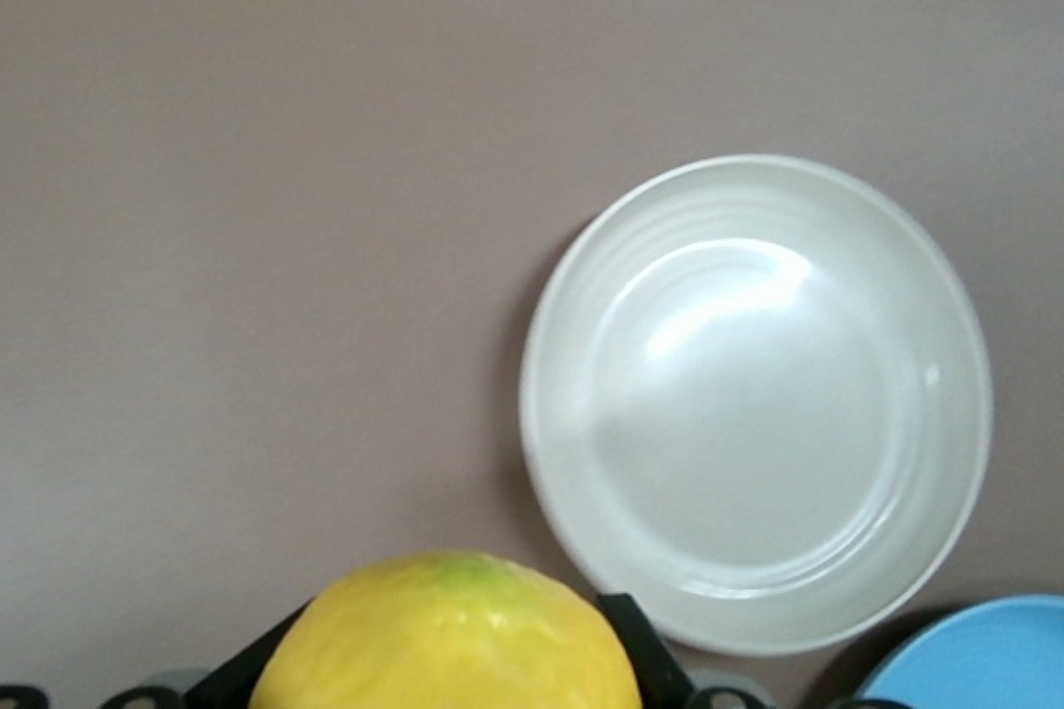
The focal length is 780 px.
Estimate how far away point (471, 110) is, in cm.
32.1
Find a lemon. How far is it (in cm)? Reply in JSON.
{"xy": [445, 704], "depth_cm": 9.5}
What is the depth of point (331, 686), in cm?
10.0
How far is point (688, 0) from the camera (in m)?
0.341
